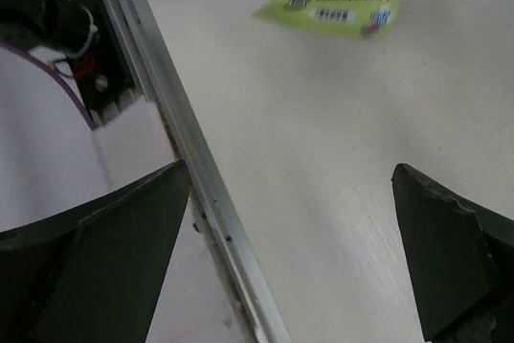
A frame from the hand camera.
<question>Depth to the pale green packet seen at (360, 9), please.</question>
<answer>approximately 0.199 meters</answer>
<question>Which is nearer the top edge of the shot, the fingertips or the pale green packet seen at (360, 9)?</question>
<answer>the pale green packet seen at (360, 9)</answer>
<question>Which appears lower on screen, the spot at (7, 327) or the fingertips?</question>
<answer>the spot at (7, 327)</answer>
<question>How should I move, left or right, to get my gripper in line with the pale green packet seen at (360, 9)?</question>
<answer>right</answer>
